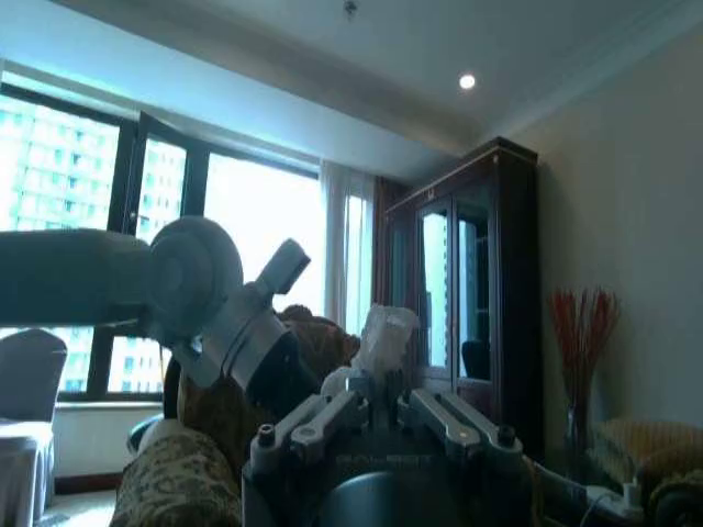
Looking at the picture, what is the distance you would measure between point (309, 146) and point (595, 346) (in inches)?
101.03

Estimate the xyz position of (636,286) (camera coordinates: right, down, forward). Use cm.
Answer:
(164.4, 7.5, 207.6)

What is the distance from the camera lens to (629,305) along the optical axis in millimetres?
2096

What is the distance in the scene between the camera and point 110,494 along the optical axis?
2.665 metres

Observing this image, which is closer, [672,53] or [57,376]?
[672,53]

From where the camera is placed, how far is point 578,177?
244.7 centimetres

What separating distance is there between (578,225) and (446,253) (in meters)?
0.951

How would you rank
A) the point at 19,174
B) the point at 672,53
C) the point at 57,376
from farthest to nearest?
the point at 19,174
the point at 57,376
the point at 672,53

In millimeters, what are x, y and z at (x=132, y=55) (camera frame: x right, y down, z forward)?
(-1490, -1071, 2375)

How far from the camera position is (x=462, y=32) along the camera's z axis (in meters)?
2.372

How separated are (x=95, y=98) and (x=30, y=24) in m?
0.852

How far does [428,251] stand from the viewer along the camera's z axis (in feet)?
10.534

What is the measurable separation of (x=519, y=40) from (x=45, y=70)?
11.022 feet

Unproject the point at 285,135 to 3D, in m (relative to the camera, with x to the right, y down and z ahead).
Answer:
(-0.634, -0.905, 3.233)

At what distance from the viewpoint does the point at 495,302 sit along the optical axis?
239.6 cm

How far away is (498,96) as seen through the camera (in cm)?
289.9

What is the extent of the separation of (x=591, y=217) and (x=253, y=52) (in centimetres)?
247.1

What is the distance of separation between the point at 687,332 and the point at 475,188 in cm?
138.8

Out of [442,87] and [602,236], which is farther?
[442,87]

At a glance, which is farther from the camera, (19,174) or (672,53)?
(19,174)

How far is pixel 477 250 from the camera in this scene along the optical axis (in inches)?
105.94

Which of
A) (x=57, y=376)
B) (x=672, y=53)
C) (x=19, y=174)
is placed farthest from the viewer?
(x=19, y=174)

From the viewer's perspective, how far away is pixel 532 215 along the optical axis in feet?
8.661
